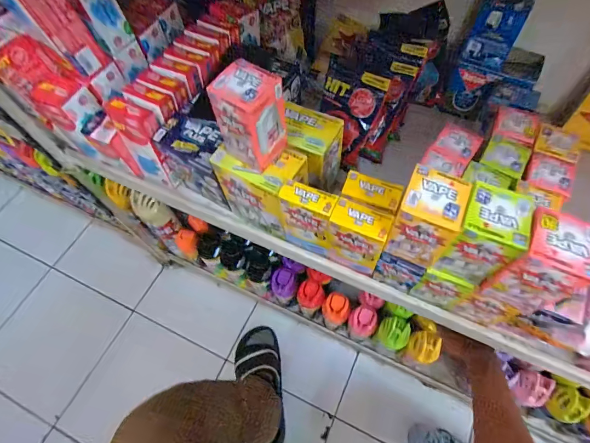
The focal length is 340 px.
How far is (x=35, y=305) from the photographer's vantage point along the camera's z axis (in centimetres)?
101.1

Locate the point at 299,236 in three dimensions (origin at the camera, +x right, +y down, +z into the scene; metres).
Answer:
(0.007, 0.018, 0.427)

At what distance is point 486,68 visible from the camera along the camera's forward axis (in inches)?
18.96

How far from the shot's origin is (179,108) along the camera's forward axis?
1.495 feet

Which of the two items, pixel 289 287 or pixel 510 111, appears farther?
pixel 289 287

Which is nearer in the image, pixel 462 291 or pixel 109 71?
pixel 462 291

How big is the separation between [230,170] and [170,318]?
89.1 centimetres

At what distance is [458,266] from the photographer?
1.050ft

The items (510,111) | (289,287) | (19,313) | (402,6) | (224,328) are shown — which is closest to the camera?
(510,111)

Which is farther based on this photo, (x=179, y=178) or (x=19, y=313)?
(x=19, y=313)

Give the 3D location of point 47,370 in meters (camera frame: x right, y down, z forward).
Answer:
(-0.752, 0.456, 1.068)

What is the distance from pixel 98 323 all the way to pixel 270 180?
110.6 cm

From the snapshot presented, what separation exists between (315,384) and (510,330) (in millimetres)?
561

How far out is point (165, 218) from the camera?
794 millimetres

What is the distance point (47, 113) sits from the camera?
474 millimetres

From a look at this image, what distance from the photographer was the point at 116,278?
1.214 metres

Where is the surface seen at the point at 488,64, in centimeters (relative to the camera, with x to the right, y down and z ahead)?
(28.3, -22.9, 47.8)

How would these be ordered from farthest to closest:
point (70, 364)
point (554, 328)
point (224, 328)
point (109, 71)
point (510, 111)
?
1. point (224, 328)
2. point (70, 364)
3. point (109, 71)
4. point (510, 111)
5. point (554, 328)

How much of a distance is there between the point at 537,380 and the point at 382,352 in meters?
0.309

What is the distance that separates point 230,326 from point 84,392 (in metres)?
0.574

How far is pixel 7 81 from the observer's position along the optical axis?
43.6 centimetres

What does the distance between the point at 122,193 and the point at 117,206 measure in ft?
0.104

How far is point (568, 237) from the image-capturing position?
0.830 feet
